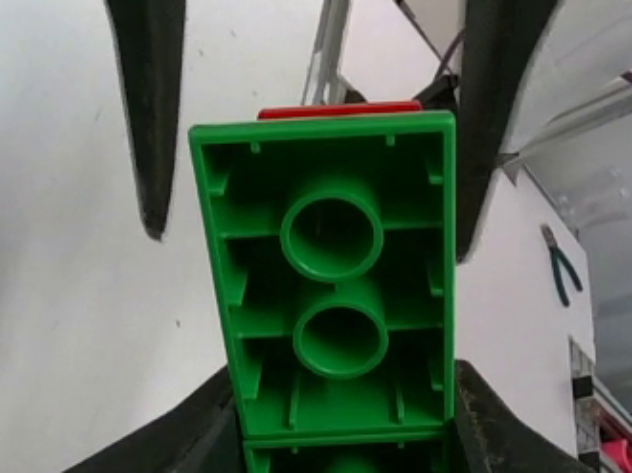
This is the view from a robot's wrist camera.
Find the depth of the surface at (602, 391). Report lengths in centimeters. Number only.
96.2
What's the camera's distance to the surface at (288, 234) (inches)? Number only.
4.2
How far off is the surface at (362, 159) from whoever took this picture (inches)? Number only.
4.4
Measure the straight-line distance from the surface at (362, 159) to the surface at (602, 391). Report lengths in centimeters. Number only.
95.5
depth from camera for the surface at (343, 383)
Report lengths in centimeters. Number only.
12.4
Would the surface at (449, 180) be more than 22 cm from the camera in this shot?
no
